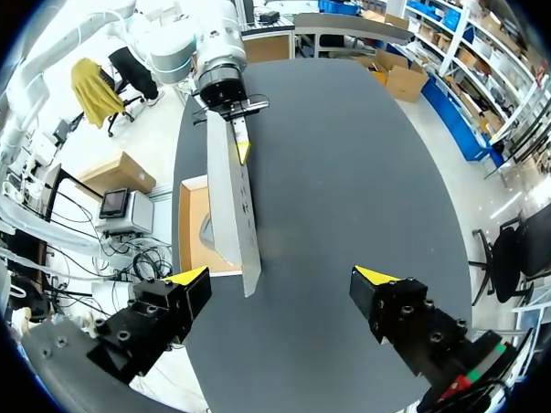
Prompt: which is nearer, the point at 222,53 or the point at 166,106
(1) the point at 222,53 (2) the point at 166,106
Response: 1

Prompt: For this image, determine the depth of the point at 246,225.
(1) 0.117 meters (2) 0.258 meters (3) 0.174 meters
Response: 2

Prompt: Please estimate how far the point at 425,259 lies from the point at 166,106.
(1) 5.048 meters (2) 2.491 meters (3) 1.229 meters
Response: 2

Prompt: distance from camera to the point at 425,259?
(1) 0.521 meters (2) 0.863 meters (3) 0.314 meters (4) 0.190 meters
Response: 3

Prompt: How far away does the point at 286,233 sit from the point where this was shot?
(1) 0.594 meters (2) 0.361 meters
Response: 2

Prompt: How far from the camera would you say the point at 345,275 is?
(1) 0.324 meters (2) 0.799 meters (3) 0.509 meters (4) 1.255 meters
Response: 1

